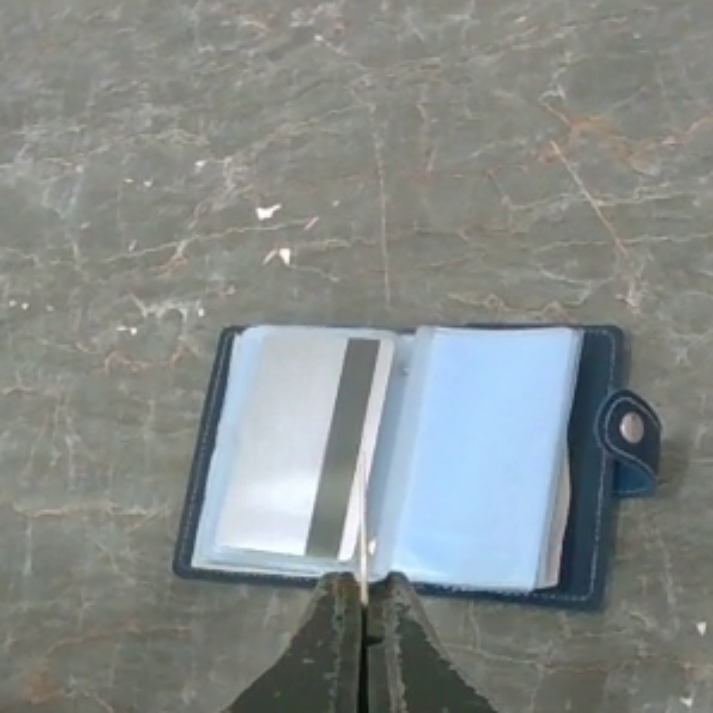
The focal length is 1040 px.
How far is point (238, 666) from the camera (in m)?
0.372
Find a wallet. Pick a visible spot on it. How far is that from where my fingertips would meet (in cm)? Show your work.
Where the fingertips would meet: pixel (366, 594), depth ≈ 15.0 cm
Wallet: pixel (429, 451), depth ≈ 36.5 cm
Forward = object depth - fingertip depth = 36.5 - 15.0 = 21.5 cm
Right of the fingertips ≈ 2.0 cm
Down from the fingertips ≈ -2.6 cm
Distance = sqrt(forward^2 + right^2 + down^2) = sqrt(21.5^2 + 2.0^2 + (-2.6)^2) = 21.7 cm
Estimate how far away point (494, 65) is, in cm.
43.0
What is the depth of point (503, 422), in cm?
35.7
